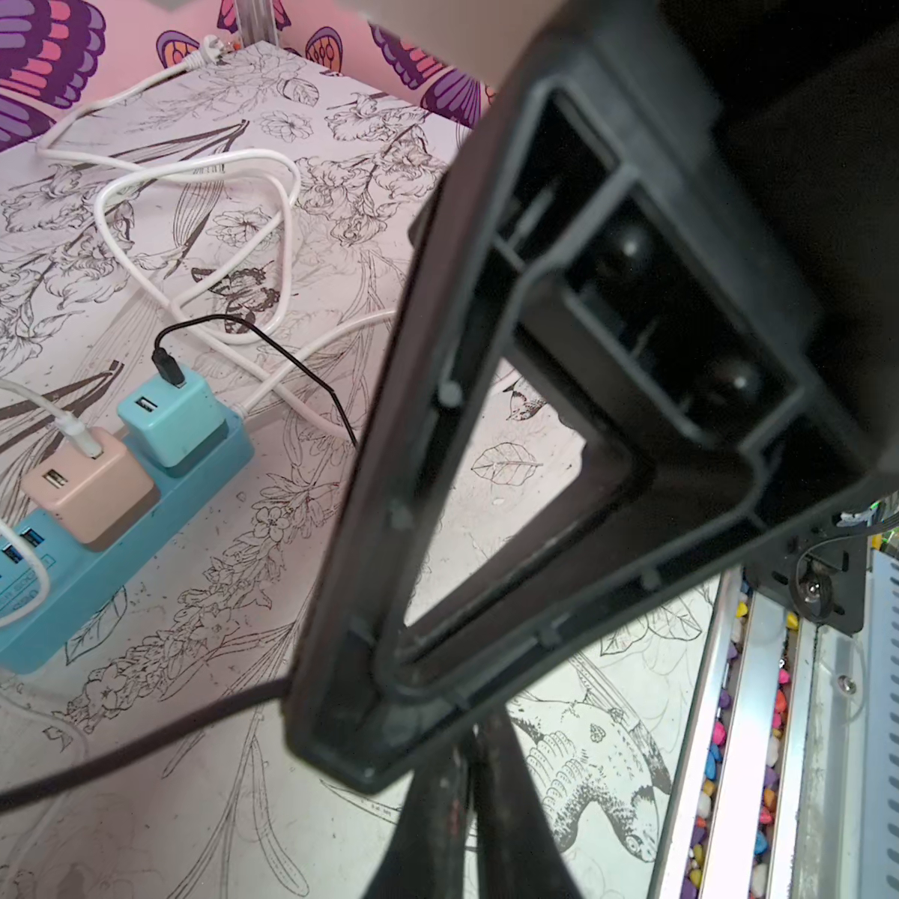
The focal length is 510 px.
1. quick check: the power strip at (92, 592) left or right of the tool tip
left
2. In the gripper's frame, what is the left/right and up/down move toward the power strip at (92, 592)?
left by 7.9 in, down by 3.9 in
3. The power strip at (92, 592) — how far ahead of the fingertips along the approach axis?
5.5 in
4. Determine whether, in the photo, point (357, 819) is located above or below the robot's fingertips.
below
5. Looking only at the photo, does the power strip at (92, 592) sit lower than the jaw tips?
no
